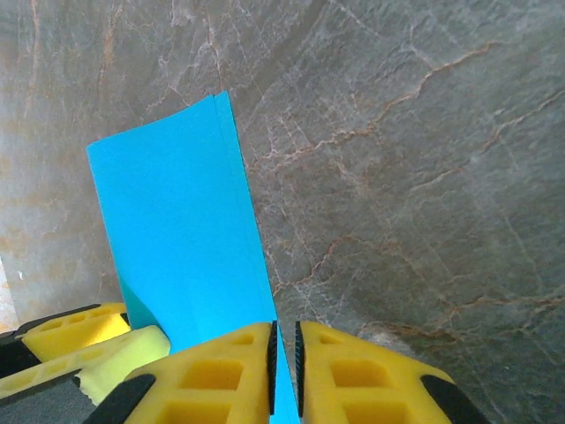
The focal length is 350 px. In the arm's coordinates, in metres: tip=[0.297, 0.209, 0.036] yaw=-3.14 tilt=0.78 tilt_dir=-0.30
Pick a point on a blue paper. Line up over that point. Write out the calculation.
Blue paper: pixel (171, 181)
Spot straight below the gripper: (330, 311)
Error right in the image ≈ -0.079 m
Error up in the image ≈ 0.032 m
Image right, in the arm's axes = (cos(yaw), sin(yaw)) = (cos(-3.14), sin(-3.14)) = (-1.000, -0.002)
Image up, in the arm's axes = (-sin(yaw), cos(yaw)) = (0.002, -1.000)
Move = error right * image right + error up * image up = -0.079 * (-1.000, -0.002) + 0.032 * (0.002, -1.000) = (0.079, -0.032) m
Target = tip + move = (0.297, 0.209) + (0.079, -0.032) = (0.376, 0.177) m
Distance to move = sqrt(0.079^2 + (-0.032)^2) = 0.085 m
Lined up already (within 0.02 m)? 0.085 >= 0.02, so no
